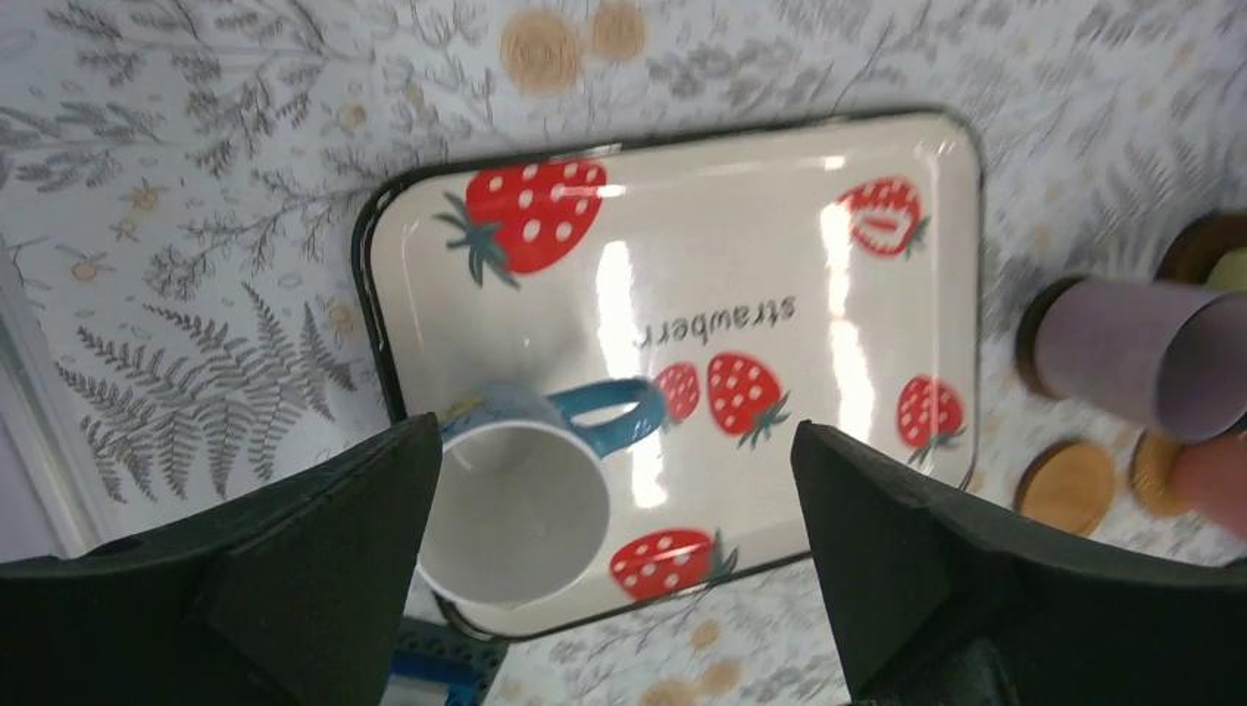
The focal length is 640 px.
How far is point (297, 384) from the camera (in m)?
0.315
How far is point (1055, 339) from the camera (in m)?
0.407
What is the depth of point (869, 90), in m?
0.359
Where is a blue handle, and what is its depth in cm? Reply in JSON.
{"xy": [612, 434], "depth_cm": 26.8}
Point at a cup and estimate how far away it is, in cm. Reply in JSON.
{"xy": [1131, 346], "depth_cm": 35.7}
